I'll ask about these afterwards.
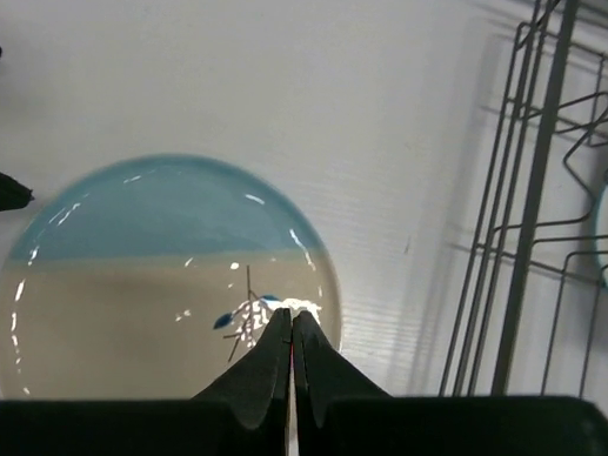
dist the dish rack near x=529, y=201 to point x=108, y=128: 29.1 centimeters
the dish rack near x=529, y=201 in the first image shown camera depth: 33.1 centimeters
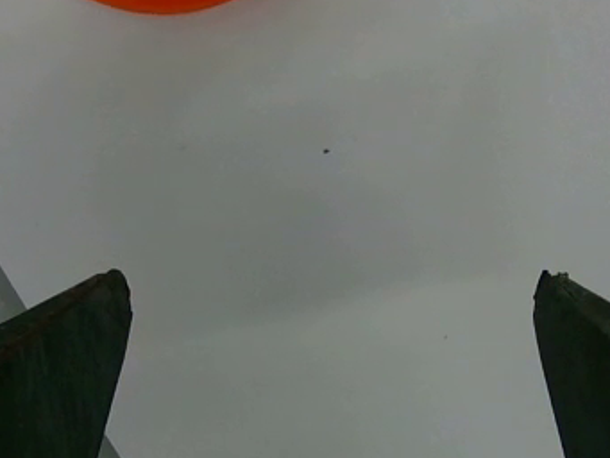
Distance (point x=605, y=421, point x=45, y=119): 28.3 centimeters
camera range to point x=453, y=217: 28.7 centimeters
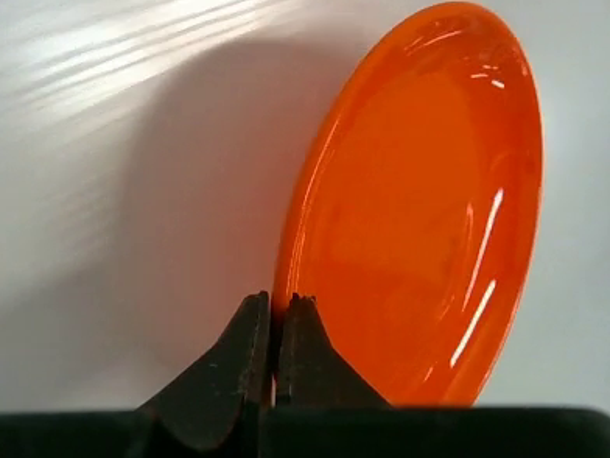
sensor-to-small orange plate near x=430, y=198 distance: 20.3 centimeters
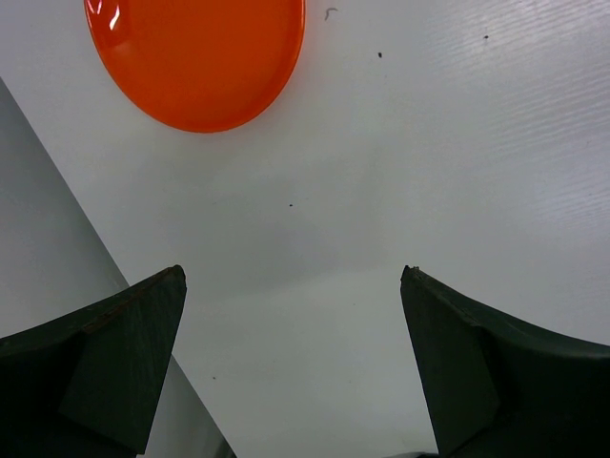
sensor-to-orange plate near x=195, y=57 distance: 25.4 centimeters
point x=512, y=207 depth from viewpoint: 25.8 centimeters
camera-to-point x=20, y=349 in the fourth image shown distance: 7.0 centimeters
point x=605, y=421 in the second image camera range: 10.6 centimeters
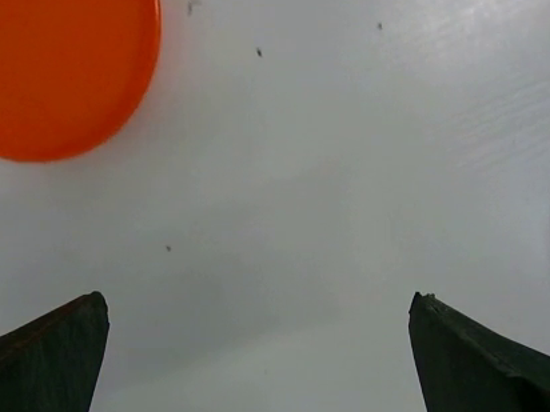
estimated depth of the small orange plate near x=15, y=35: 28.1 centimeters
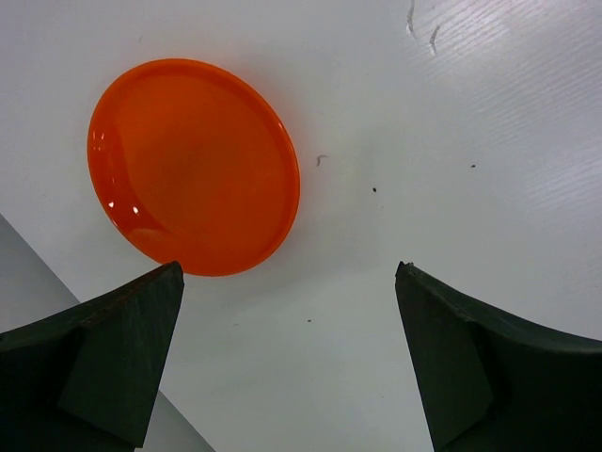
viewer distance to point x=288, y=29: 21.6 centimeters
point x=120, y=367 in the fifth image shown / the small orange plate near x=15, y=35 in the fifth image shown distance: 20.6 centimeters
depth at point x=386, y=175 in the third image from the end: 26.8 centimeters
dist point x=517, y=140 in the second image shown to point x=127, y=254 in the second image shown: 19.0 centimeters
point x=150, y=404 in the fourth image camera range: 11.8 centimeters
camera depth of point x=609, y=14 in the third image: 29.8 centimeters
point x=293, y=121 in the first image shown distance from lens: 32.0 centimeters
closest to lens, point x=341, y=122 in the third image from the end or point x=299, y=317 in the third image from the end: point x=341, y=122 in the third image from the end
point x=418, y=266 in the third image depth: 20.7 centimeters
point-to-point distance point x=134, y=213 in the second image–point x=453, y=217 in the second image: 14.7 centimeters
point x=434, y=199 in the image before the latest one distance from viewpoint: 29.1 centimeters
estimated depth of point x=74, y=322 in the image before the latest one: 12.5 centimeters
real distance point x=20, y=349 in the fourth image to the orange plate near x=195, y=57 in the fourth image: 23.3 centimeters
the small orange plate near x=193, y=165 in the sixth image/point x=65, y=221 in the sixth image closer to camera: the small orange plate near x=193, y=165 in the sixth image
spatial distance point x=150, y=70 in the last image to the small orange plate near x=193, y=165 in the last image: 6.3 centimeters
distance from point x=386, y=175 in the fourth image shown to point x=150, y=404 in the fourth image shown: 20.7 centimeters
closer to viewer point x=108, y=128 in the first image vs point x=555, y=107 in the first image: point x=108, y=128 in the first image
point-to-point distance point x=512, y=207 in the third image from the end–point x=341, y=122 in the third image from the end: 13.3 centimeters
